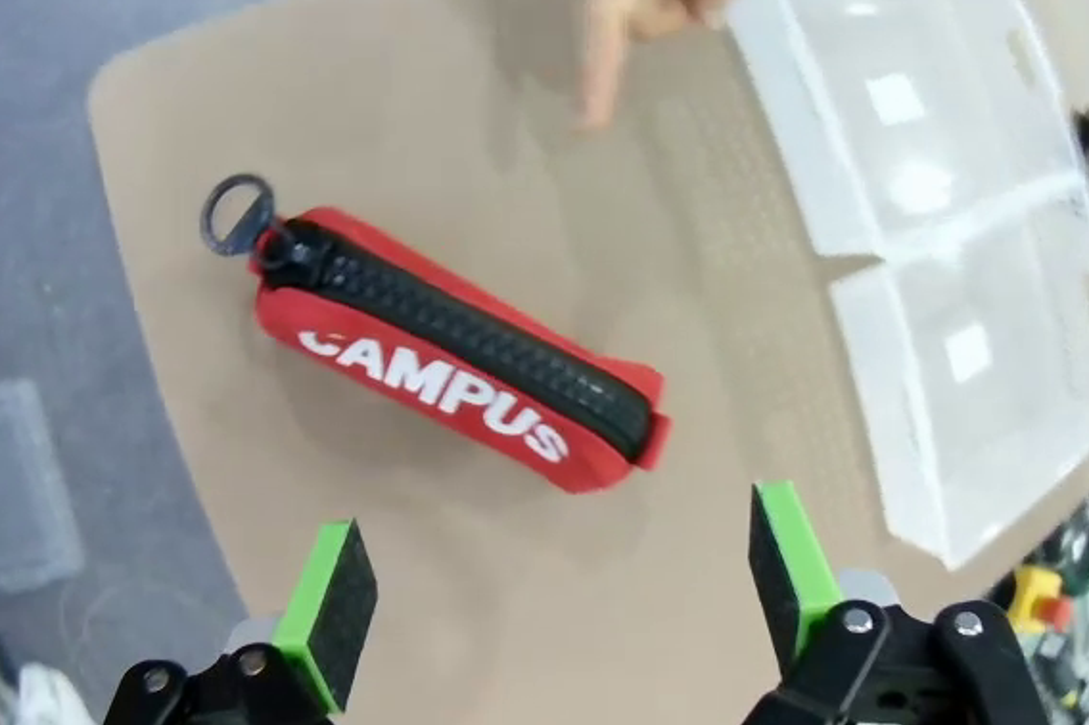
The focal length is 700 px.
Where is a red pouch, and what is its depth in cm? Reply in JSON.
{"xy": [455, 357], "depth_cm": 29.2}
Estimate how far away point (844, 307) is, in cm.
43.8
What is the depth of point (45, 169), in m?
1.166
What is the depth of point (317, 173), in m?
0.385
